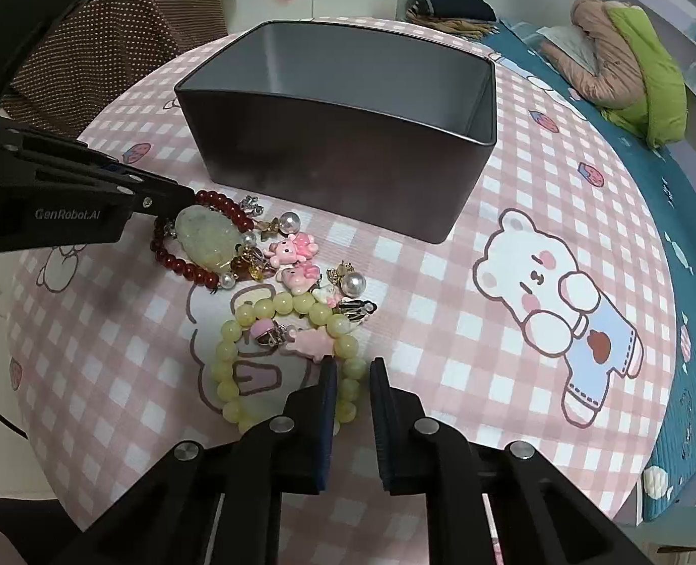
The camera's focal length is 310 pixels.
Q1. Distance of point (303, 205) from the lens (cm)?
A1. 16.1

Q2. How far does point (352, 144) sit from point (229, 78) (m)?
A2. 0.100

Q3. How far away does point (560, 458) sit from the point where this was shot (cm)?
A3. 10.9

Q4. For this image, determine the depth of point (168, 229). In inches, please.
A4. 5.9

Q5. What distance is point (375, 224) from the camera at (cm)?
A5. 15.6

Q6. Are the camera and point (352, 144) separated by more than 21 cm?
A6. No.

